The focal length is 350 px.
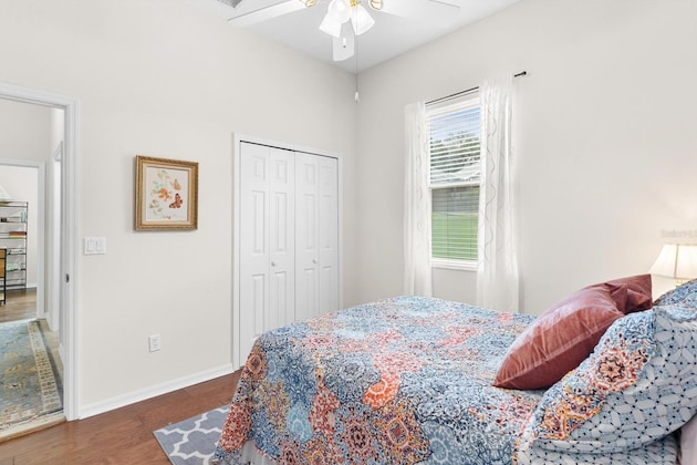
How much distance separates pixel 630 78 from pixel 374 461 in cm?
269

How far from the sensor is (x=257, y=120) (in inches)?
127

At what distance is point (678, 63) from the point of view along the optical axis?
6.85 ft

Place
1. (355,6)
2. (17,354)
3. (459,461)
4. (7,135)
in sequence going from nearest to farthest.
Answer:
(459,461)
(355,6)
(17,354)
(7,135)

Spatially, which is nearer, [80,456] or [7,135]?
[80,456]

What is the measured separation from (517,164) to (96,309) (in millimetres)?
3250

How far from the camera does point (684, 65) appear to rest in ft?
6.80

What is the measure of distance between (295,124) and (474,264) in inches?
85.8

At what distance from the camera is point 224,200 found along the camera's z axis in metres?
3.01

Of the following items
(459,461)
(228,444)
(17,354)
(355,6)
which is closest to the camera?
(459,461)

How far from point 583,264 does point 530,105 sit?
4.09ft

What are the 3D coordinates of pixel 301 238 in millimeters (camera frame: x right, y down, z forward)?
(-486, 62, 3586)

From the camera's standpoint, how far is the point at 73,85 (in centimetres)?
229

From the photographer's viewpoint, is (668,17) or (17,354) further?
(17,354)

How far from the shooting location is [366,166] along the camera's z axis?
3.96 metres

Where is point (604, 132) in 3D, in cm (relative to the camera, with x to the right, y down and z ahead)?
(172, -67, 237)

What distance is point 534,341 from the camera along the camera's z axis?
1191mm

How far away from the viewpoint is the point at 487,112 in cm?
286

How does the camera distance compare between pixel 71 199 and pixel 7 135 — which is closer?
pixel 71 199

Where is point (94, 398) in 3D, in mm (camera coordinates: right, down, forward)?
(-1731, 1127, 2362)

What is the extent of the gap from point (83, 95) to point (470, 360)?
2.84m

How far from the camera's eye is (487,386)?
1197mm

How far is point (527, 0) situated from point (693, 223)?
6.44 ft
